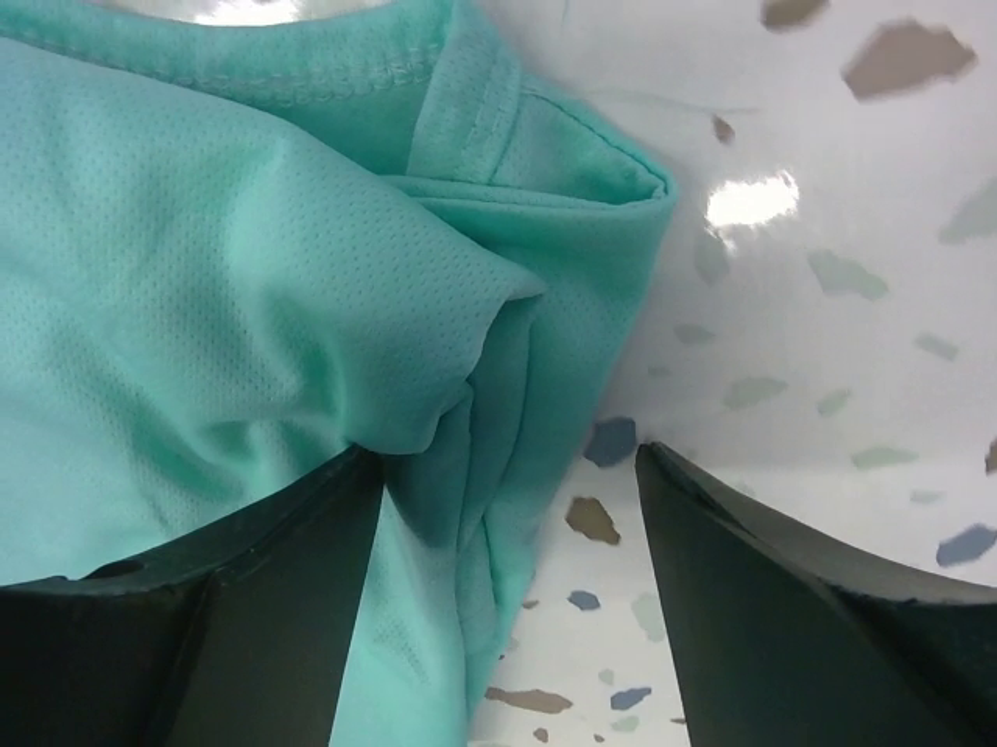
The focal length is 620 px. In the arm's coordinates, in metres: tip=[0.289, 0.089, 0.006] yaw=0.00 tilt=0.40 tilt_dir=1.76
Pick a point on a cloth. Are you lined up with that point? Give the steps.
Cloth: pixel (296, 241)
Where the gripper would land: (505, 456)
Error right in the image: about -0.032 m
Error up in the image: about 0.059 m
Image right, in the arm's axes = (cos(yaw), sin(yaw)) = (cos(0.00), sin(0.00)) = (1.000, 0.000)
Image up, in the arm's axes = (-sin(yaw), cos(yaw)) = (0.000, 1.000)
Move = error right * image right + error up * image up = -0.032 * (1.000, 0.000) + 0.059 * (0.000, 1.000) = (-0.032, 0.059) m
Target = tip + move = (0.289, 0.089) + (-0.032, 0.059) = (0.257, 0.148) m
Length of the move = sqrt((-0.032)^2 + 0.059^2) = 0.067 m
Lined up (within 0.02 m)? 0.067 >= 0.02, so no
